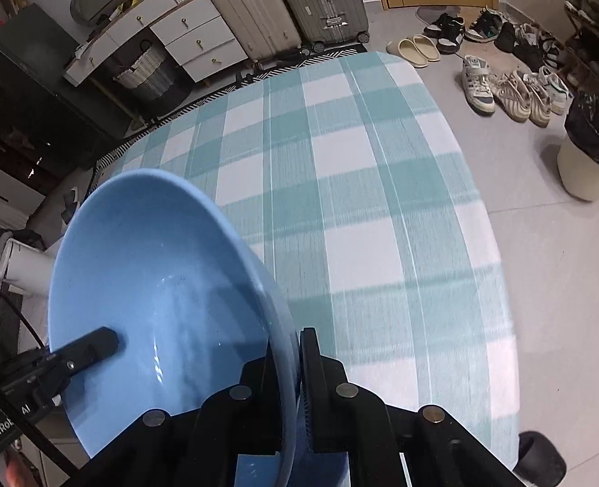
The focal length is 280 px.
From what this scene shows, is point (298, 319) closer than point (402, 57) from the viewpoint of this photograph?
Yes

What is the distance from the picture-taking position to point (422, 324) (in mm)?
242

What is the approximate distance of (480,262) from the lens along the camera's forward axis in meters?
0.244

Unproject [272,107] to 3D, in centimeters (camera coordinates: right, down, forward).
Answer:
(-4.3, -23.4, 44.0)

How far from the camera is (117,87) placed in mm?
1366

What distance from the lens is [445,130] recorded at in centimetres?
31.5

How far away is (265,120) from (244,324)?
372mm

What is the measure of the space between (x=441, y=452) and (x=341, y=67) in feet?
1.746

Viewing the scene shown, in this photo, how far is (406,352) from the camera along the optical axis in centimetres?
23.7

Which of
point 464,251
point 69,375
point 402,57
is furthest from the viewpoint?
point 402,57

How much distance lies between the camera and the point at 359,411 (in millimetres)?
63

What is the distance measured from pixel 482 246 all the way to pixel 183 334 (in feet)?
0.941

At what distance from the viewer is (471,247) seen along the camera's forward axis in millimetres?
253

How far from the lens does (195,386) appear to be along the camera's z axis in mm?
158

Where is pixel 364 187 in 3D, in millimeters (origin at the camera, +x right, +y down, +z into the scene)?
(77, -67, 321)

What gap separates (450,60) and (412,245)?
126.3cm

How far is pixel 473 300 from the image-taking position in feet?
0.763

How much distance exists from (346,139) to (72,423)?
0.411 meters

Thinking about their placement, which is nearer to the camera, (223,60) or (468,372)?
(468,372)

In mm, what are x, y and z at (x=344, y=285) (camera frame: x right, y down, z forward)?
(47, 43, 284)

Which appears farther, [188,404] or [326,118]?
[326,118]

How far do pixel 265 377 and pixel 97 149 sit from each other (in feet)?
7.448

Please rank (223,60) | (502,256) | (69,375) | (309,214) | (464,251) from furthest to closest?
(223,60), (502,256), (309,214), (464,251), (69,375)
